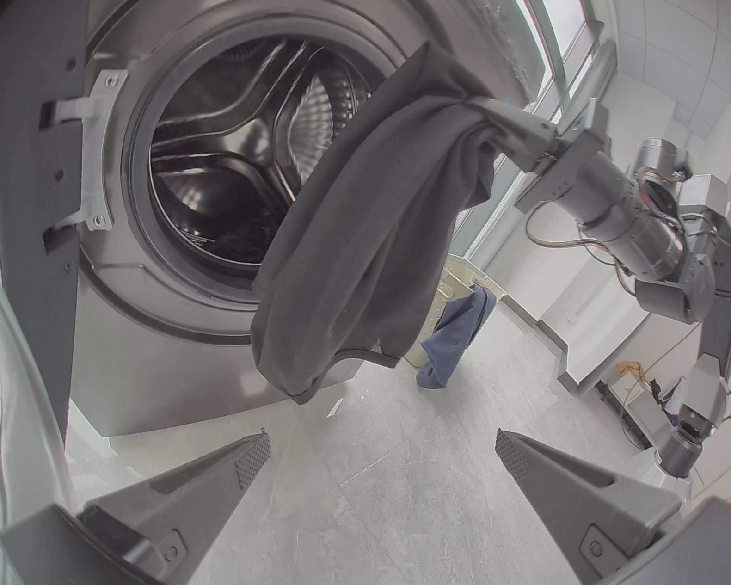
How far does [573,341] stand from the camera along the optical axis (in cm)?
176.5

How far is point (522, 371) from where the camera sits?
47.25 inches

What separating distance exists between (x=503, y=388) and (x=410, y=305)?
3.476 ft

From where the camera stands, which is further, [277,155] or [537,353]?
[537,353]

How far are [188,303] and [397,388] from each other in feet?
2.051

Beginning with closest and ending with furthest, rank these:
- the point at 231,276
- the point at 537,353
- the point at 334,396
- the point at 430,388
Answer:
the point at 231,276 < the point at 334,396 < the point at 430,388 < the point at 537,353

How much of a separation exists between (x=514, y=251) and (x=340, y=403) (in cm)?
208.4

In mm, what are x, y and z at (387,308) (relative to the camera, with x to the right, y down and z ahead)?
(20, 15, 217)

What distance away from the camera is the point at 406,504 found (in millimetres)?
404

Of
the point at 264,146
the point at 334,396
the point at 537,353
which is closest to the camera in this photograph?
the point at 264,146

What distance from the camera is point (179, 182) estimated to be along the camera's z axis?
14.69 inches

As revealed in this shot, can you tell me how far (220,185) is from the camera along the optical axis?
421 millimetres

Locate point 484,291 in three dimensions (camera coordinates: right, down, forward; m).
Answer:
(0.332, -0.008, 0.628)

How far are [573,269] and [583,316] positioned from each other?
0.538 meters

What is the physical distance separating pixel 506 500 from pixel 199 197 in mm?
1088

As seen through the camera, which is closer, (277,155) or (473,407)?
(277,155)

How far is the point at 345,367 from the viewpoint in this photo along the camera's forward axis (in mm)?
571

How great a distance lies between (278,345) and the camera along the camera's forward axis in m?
0.191

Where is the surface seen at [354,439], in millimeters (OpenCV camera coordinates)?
(-29, 345, 503)

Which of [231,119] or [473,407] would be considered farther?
[473,407]

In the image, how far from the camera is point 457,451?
22.90 inches

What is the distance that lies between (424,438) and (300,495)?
0.370 meters

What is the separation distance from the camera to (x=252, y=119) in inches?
14.40
